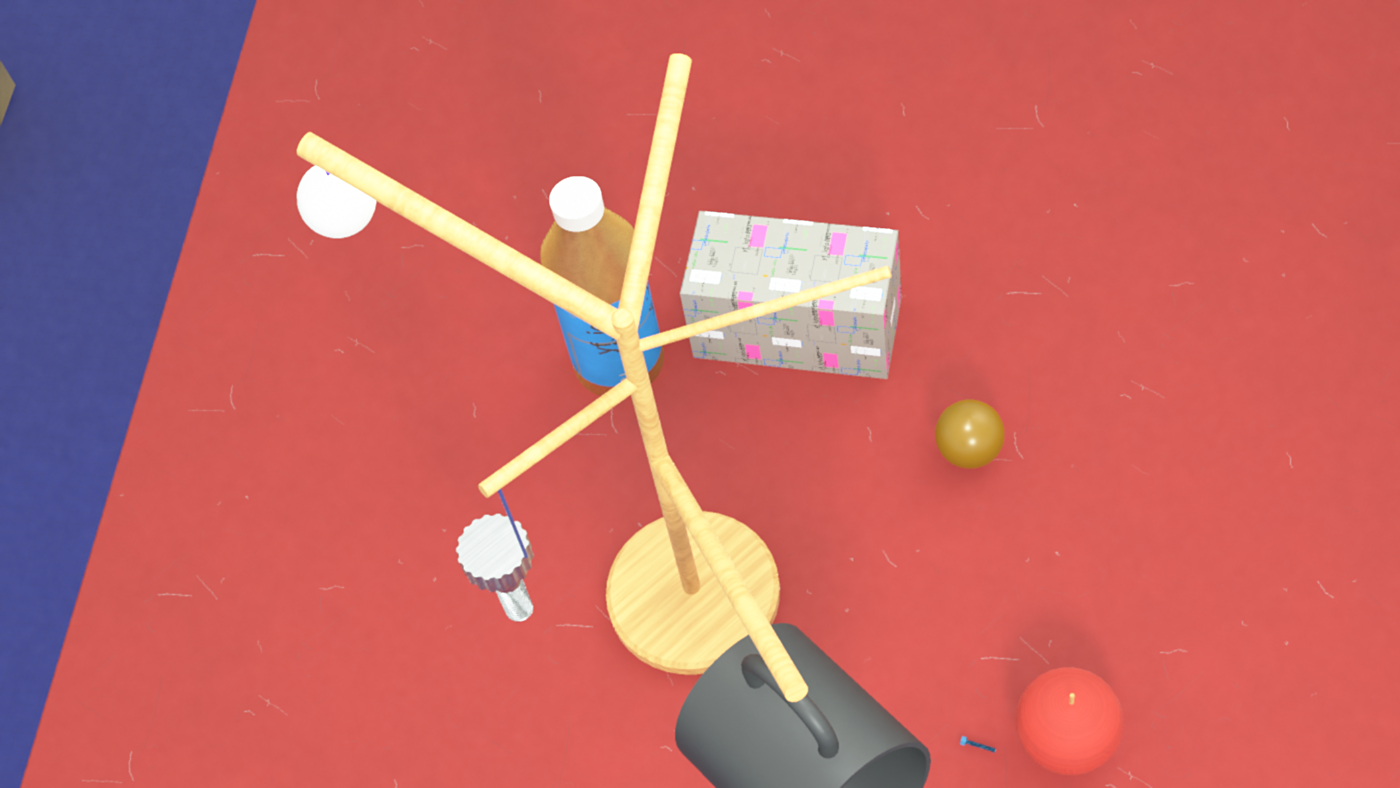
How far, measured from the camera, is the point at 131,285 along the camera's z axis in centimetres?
250.9

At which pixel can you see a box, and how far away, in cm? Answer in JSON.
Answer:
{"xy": [786, 266], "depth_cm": 132.0}

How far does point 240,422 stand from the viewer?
139.8 cm

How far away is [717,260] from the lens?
1328 mm

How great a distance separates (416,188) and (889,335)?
1.187ft

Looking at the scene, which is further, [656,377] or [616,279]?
[656,377]

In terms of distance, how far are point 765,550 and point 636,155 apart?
0.33m

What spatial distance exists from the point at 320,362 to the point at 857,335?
36.4cm

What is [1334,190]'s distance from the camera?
139.8 centimetres

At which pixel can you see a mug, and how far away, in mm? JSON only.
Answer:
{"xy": [795, 736], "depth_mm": 1035}

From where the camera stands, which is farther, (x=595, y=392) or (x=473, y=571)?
(x=595, y=392)

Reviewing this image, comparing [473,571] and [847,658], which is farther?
[847,658]

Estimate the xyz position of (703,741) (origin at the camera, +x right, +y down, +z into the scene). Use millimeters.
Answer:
(2, 174, 1065)

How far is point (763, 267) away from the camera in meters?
1.32

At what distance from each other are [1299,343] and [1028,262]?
0.18 m

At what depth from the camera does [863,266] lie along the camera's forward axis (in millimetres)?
1314

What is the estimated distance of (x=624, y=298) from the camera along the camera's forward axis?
103.6 centimetres

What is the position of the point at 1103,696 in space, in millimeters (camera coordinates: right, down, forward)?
(225, 169, 1185)

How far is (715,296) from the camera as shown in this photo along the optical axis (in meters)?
1.31
